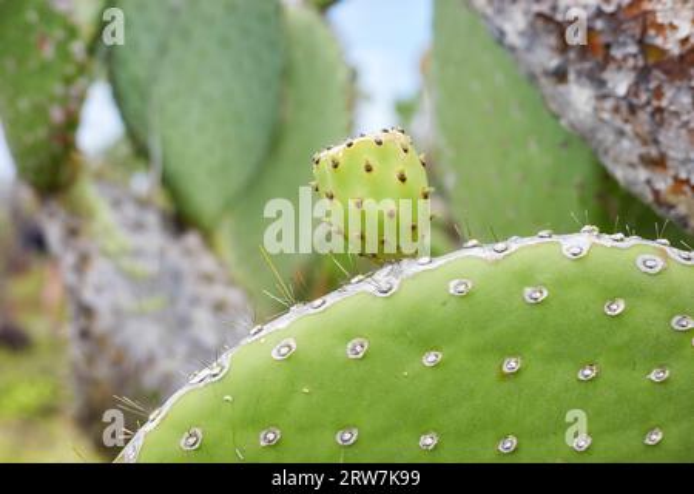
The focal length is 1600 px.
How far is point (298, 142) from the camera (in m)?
1.321
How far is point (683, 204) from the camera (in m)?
0.843
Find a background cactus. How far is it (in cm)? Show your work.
Position in the image: (290, 159)
Opposite edges: (259, 311), (324, 23)
Apparent span = √((324 - 259)² + (311 - 23)²) = 295 px
Actual span ≈ 24.3 cm
Depth = focal length × actual span / apparent span = 1600 × 24.3 / 295 = 131.8 cm
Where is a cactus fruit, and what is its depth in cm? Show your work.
Position in the image: (375, 193)
Opposite edges: (353, 139), (400, 257)
Apparent span = √((400 - 353)² + (257 - 139)²) = 127 px
Actual span ≈ 5.9 cm
Depth = focal length × actual span / apparent span = 1600 × 5.9 / 127 = 74.3 cm
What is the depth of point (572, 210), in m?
0.987
